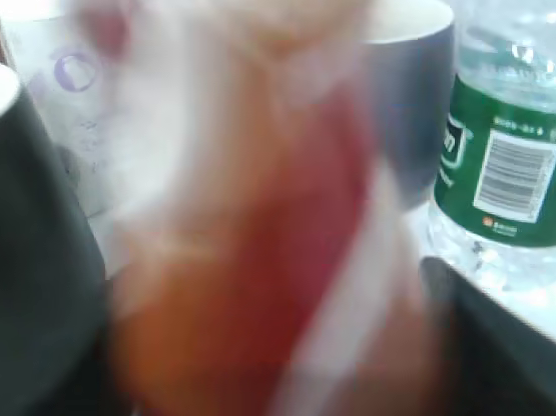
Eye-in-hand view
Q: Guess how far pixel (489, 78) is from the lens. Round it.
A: Maybe 15 cm.
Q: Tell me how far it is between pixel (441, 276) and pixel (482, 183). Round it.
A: Best guess: 7 cm.
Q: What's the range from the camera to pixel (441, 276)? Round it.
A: 11 cm, roughly.
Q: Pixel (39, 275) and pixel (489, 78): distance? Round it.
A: Around 15 cm.
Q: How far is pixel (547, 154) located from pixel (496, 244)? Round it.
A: ~4 cm
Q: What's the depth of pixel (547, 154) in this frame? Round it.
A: Roughly 15 cm from the viewpoint.
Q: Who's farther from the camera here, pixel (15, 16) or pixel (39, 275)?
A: That's pixel (15, 16).
